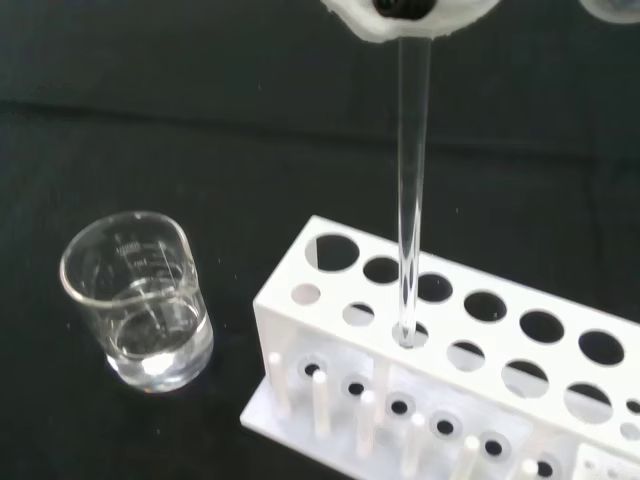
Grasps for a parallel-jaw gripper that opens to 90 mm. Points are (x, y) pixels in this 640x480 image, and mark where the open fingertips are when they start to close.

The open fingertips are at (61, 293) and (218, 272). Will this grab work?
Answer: Yes

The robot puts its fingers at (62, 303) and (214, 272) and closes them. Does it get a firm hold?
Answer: Yes

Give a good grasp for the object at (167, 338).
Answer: [[58, 320], [211, 259]]

